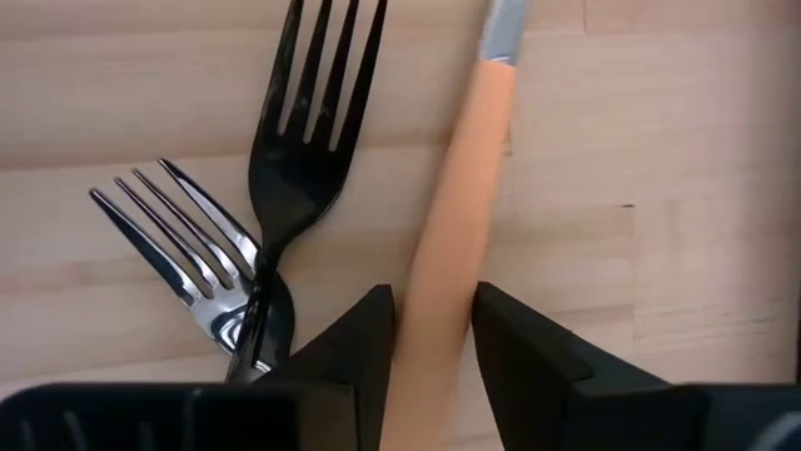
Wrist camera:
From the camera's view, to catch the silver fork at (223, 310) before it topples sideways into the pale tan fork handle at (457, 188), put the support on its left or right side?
Right

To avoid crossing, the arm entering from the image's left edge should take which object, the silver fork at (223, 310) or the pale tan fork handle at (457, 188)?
The silver fork

